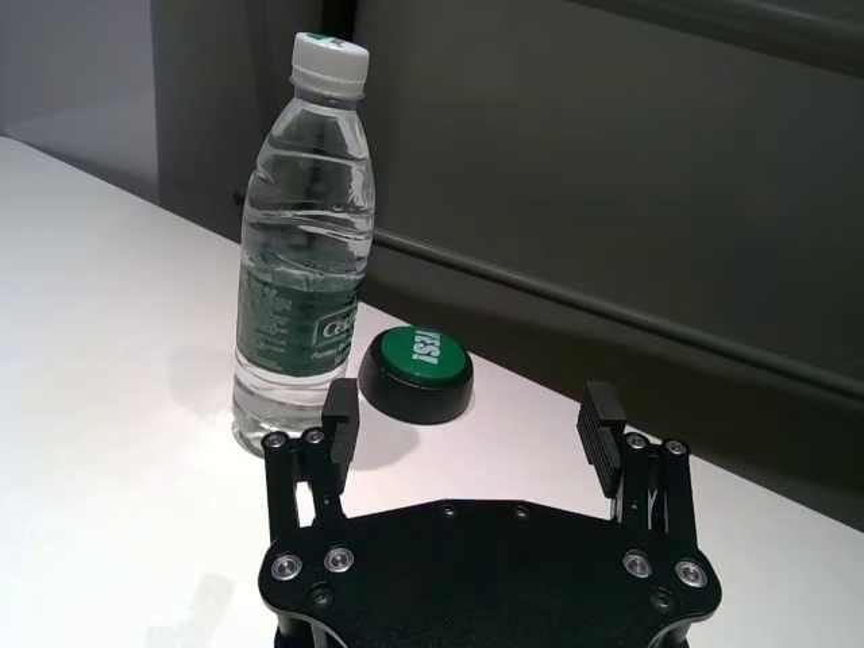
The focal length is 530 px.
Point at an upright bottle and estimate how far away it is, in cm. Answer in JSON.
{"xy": [303, 250], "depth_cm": 24.7}
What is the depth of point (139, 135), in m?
0.56
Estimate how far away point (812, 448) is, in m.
0.87
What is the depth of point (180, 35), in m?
0.53
